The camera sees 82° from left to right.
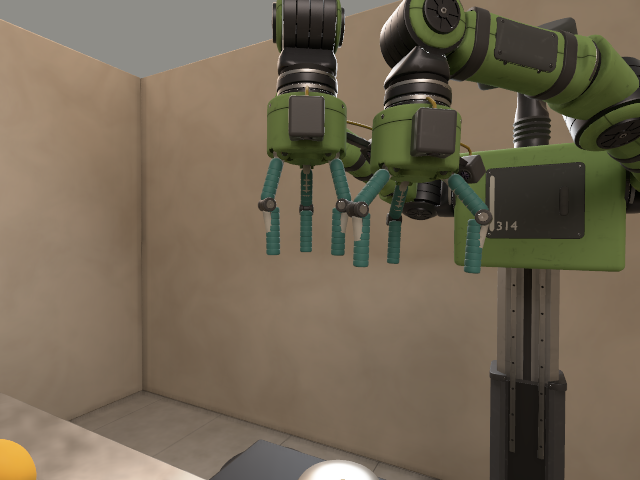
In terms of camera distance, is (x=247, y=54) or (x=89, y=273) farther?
(x=89, y=273)

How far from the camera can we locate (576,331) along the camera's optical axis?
1.532 meters

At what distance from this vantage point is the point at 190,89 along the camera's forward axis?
2.553m

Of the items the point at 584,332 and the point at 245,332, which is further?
the point at 245,332

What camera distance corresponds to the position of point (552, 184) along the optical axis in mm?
653

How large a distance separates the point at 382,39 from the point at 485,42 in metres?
0.096

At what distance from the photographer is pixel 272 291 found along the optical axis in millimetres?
2251

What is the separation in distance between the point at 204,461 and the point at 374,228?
1531 millimetres

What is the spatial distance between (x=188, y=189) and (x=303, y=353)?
1.380 m

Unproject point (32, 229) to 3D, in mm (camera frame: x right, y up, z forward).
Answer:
(-1703, 62, 2172)

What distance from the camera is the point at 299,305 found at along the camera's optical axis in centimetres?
216.2

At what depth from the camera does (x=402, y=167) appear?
0.329 meters

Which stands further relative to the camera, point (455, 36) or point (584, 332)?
point (584, 332)

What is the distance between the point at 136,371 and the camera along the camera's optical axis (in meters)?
2.780

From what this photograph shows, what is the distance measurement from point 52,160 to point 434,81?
103.79 inches

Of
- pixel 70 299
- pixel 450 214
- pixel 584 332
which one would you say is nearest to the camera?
pixel 450 214

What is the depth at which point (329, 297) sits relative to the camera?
6.787 ft

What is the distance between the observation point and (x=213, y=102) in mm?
2456

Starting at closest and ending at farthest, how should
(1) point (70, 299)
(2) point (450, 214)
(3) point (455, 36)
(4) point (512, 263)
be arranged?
(3) point (455, 36)
(4) point (512, 263)
(2) point (450, 214)
(1) point (70, 299)

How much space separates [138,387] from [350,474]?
9.508 ft

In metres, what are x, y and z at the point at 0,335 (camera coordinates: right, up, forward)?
(-1.778, -0.531, 2.040)

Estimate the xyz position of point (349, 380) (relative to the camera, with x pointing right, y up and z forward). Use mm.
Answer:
(162, -773, 2018)

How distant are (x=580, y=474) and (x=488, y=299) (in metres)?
0.788
